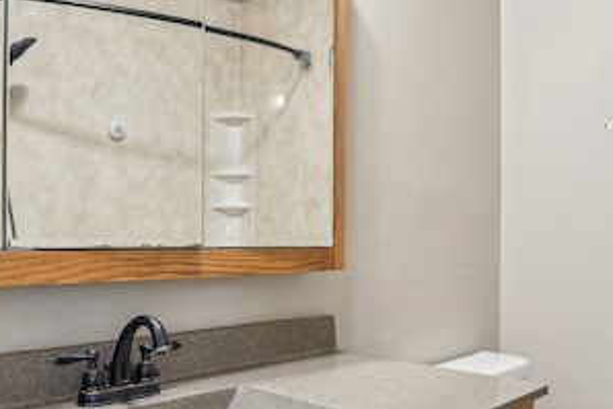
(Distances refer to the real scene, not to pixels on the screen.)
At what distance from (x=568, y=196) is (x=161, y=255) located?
1477 millimetres

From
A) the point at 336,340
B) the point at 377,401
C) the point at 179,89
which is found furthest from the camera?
the point at 336,340

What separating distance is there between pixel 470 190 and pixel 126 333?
4.52 feet

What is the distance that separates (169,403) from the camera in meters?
1.09

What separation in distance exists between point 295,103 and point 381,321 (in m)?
0.68

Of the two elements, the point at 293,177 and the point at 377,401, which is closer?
the point at 377,401

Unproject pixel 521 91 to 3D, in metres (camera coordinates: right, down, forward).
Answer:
(0.76, -0.39, 2.23)

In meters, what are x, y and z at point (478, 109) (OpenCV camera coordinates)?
(0.59, -0.32, 2.16)

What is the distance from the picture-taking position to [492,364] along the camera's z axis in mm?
1909

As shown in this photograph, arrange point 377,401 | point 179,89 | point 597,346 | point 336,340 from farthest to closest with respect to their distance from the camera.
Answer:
1. point 597,346
2. point 336,340
3. point 179,89
4. point 377,401

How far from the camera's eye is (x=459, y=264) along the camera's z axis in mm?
2050

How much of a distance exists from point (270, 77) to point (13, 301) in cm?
75

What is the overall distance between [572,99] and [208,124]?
1347mm

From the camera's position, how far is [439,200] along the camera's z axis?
198 cm

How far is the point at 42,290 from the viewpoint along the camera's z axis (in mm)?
1105

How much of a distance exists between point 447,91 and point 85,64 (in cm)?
122

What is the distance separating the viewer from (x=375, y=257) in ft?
5.75

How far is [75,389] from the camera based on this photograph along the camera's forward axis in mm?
1098

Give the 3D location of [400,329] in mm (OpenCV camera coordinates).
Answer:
(281, 378, 1817)

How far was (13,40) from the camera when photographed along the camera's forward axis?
1067 mm

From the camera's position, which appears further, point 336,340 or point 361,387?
point 336,340

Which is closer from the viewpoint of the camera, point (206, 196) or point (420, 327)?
point (206, 196)

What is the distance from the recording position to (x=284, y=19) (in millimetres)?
1511
